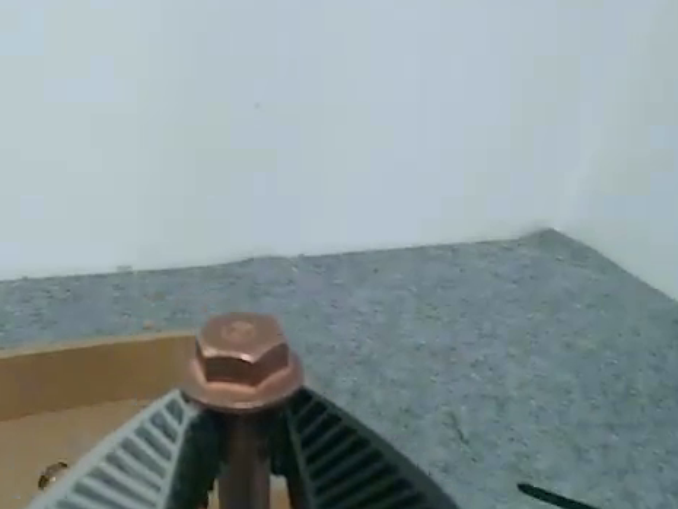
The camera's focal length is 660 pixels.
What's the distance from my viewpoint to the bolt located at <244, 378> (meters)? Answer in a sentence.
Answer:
In camera coordinates, the bolt located at <244, 378> has a depth of 0.106 m.
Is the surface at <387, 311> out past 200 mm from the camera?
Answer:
yes
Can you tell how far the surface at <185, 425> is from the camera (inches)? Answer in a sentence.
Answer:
The distance from the camera to the surface at <185, 425> is 4.1 in.
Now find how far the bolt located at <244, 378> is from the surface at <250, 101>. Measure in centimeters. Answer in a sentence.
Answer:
From the surface at <250, 101> to the bolt located at <244, 378> it is 41.3 cm.
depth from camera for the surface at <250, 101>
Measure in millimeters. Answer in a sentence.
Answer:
The z-distance from the camera to the surface at <250, 101> is 493 mm.
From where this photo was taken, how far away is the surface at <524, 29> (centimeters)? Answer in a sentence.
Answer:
In this image, the depth of the surface at <524, 29> is roughly 61.5 cm.
